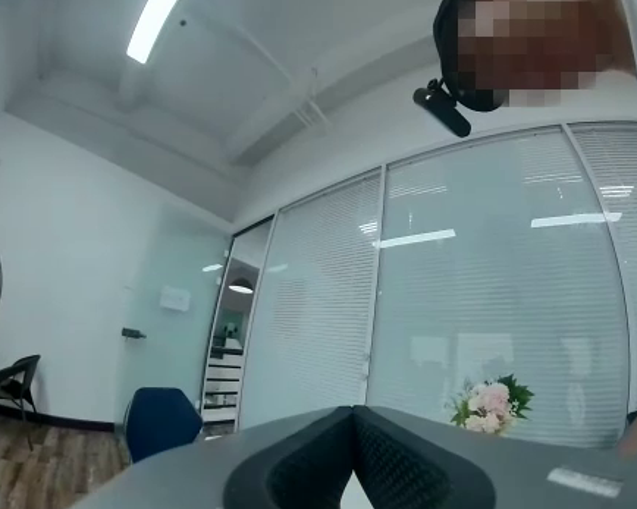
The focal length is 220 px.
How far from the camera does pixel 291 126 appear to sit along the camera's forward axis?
102.70 inches

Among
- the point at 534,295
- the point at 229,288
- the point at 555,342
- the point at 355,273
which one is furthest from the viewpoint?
the point at 229,288

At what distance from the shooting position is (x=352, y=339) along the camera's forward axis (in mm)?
1043

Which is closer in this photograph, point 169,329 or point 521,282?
point 521,282

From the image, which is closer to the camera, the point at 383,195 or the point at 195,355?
the point at 383,195

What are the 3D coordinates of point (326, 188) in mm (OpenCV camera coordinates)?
(55, -511, 1727)

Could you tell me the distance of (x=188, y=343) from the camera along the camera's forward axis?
2.08m

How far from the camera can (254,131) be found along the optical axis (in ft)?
8.22

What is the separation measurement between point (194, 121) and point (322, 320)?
2.76 m

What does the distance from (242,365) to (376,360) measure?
3.865 feet

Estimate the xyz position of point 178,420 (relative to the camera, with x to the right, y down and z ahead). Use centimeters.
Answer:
(-86.0, 89.6, 97.8)

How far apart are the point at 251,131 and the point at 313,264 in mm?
1971

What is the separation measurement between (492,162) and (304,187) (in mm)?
1455

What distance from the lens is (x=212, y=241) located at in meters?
2.52

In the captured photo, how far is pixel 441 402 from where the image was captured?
2.115 feet

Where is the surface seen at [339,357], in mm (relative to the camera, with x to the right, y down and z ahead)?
(99, 526, 1051)

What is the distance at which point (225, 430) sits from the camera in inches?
91.80

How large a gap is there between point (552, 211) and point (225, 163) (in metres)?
3.30

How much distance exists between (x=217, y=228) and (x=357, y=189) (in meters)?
1.81

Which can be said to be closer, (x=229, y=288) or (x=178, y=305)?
(x=178, y=305)

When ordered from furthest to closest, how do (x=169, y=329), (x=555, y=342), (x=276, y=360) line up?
1. (x=169, y=329)
2. (x=276, y=360)
3. (x=555, y=342)

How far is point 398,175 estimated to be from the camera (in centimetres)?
131.8

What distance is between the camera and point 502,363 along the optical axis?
0.56m
